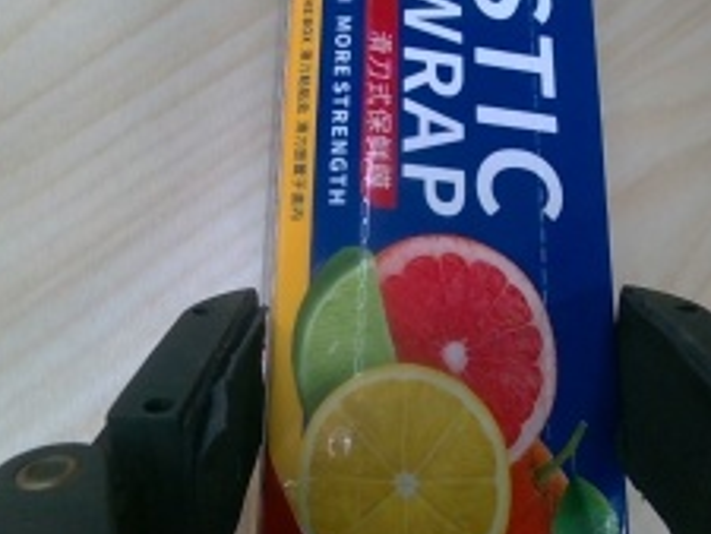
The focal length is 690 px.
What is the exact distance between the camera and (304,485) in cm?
8.0

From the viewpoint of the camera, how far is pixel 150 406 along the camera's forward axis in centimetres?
6.9

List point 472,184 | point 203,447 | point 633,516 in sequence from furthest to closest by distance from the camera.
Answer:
point 633,516 > point 472,184 > point 203,447

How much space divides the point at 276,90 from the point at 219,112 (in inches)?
0.56

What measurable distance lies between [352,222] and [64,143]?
0.09 metres

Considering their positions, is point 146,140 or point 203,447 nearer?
point 203,447

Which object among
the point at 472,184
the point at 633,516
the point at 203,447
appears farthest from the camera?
the point at 633,516

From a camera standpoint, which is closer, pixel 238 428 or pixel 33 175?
pixel 238 428

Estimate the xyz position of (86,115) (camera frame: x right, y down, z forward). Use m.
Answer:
(-0.058, -0.033, 0.152)

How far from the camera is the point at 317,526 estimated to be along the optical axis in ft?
0.26

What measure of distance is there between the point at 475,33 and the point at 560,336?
4.8 cm

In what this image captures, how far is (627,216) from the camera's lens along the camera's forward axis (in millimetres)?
167

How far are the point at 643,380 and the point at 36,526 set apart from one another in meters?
0.07

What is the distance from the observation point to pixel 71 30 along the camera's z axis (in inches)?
6.16

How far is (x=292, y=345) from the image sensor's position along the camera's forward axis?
8.7 cm

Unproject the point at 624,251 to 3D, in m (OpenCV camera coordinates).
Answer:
(0.065, -0.004, 0.164)

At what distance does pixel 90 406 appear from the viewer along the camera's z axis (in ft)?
0.45

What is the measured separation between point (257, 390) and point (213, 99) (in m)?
0.09

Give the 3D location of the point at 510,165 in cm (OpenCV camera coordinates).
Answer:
(2.2, -1.4, 9.7)

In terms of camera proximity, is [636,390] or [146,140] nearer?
[636,390]

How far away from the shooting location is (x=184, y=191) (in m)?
0.15

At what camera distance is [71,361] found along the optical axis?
0.14m
